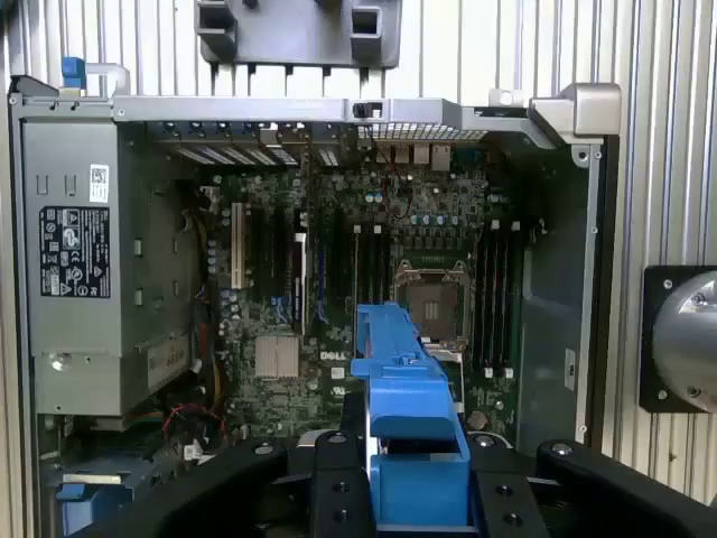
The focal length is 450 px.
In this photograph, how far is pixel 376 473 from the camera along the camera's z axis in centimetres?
9.5

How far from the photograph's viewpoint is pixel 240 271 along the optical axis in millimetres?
448

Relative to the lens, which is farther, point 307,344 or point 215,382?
point 307,344

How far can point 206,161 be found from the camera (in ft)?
1.41

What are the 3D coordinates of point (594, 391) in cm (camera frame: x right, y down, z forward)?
(17.0, 8.4, 31.7)

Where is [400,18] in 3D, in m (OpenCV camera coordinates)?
(0.044, -0.263, 0.452)

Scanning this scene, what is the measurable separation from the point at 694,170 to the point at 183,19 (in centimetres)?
55.3

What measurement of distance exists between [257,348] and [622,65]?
476mm

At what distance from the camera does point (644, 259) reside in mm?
467

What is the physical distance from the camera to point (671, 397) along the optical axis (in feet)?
1.56

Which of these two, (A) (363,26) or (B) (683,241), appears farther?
(B) (683,241)

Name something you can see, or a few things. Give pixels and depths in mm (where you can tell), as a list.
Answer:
- disk (408, 404)
- motherboard (336, 290): 456 mm

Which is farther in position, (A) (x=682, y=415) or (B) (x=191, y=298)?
(A) (x=682, y=415)

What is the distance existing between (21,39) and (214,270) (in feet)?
1.03

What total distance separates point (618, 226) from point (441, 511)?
0.46m

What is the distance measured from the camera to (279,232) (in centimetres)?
45.5

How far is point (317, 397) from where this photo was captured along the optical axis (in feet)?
1.54

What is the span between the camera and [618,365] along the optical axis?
488 millimetres
